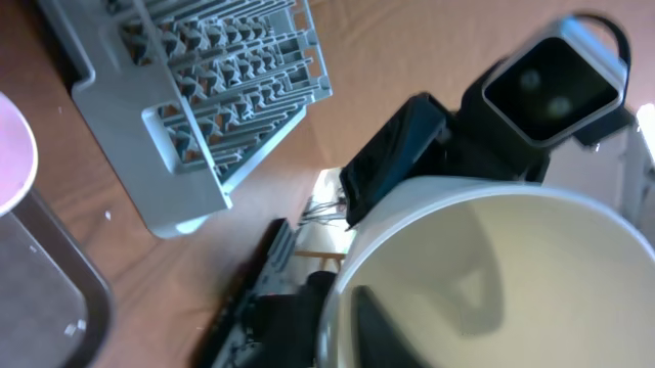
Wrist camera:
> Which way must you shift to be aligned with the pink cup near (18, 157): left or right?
Left.
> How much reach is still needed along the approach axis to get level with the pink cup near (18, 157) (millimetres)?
Approx. 90mm.
